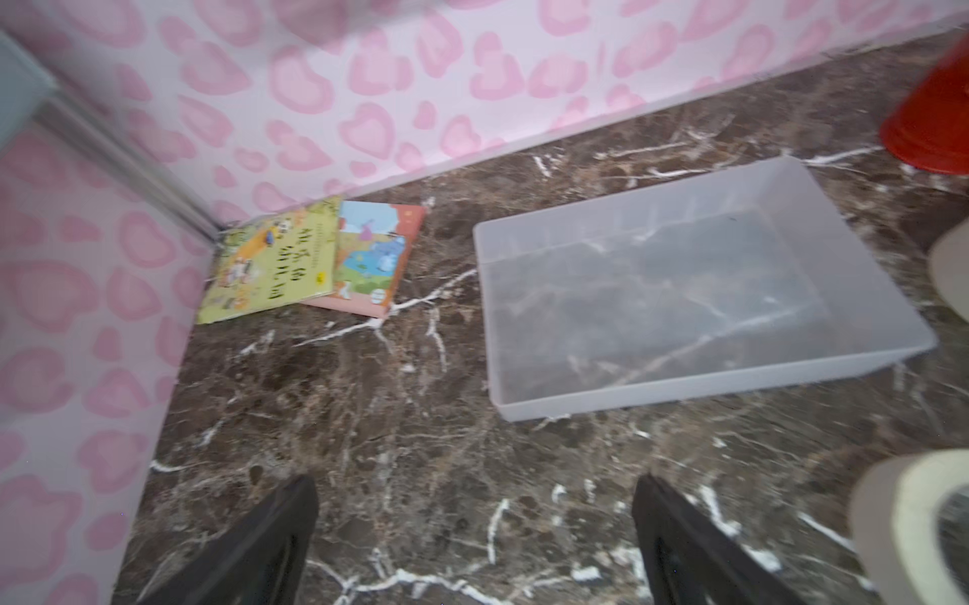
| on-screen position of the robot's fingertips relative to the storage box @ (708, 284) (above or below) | Below. |
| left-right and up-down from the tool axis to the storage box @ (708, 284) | 22 centimetres right; 4 centimetres down. |
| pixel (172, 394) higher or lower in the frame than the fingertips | Higher. |
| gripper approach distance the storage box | 23 centimetres. |
